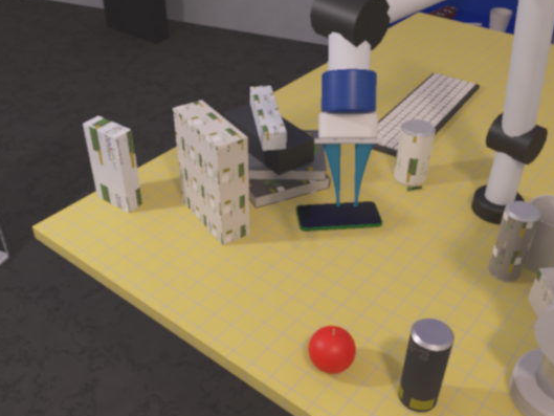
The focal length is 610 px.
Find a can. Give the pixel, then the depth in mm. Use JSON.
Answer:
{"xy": [414, 152], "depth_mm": 1208}

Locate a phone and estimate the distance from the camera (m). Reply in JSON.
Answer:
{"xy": [338, 216], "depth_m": 1.162}

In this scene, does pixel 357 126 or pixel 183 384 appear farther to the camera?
pixel 183 384

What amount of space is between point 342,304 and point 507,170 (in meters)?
0.396

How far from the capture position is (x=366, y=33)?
776 mm

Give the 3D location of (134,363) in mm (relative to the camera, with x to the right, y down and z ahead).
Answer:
(-405, 441, 1734)

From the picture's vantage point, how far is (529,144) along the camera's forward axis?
104.9 cm

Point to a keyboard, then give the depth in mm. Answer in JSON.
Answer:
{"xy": [424, 105], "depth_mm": 1513}

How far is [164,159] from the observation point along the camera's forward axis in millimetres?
1332

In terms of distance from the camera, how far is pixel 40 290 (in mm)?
1962

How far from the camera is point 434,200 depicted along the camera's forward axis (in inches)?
48.04

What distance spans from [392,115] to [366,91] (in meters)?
0.711

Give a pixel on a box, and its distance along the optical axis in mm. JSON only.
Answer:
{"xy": [213, 170], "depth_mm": 1024}

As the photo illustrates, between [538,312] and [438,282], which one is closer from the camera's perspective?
[538,312]

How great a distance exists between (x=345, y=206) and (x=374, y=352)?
1.152 ft

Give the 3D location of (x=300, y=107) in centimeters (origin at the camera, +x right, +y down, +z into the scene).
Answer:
(5.7, -25.0, 153.4)

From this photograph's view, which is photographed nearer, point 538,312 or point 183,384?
point 538,312

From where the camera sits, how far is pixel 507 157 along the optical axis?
1096 mm

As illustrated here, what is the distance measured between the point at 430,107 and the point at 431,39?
494 mm

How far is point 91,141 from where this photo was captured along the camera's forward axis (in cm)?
113.0

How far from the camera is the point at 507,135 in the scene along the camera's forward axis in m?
1.072
